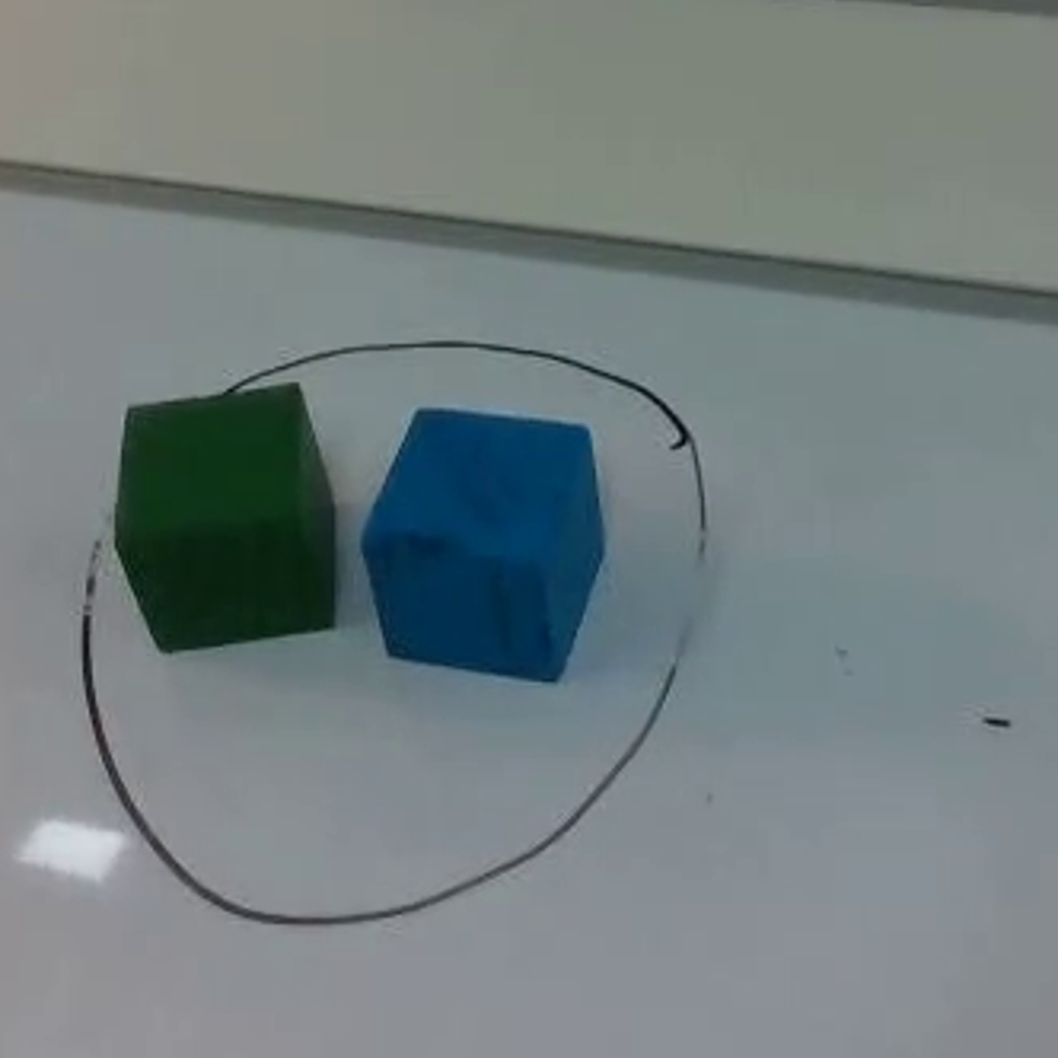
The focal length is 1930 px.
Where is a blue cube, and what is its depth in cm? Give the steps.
Pixel: (479, 536)
Edge pixels: (467, 666), (498, 417)
Size in pixels = √((498 - 467)² + (666 - 417)²) = 251 px
True size ≈ 6.8 cm
Depth = focal length · true size / size in pixels = 1930 · 6.8 / 251 = 52.3 cm
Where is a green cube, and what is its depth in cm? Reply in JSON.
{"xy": [224, 521], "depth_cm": 50.4}
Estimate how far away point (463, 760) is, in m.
0.504
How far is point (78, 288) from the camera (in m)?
0.659
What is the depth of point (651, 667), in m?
0.522
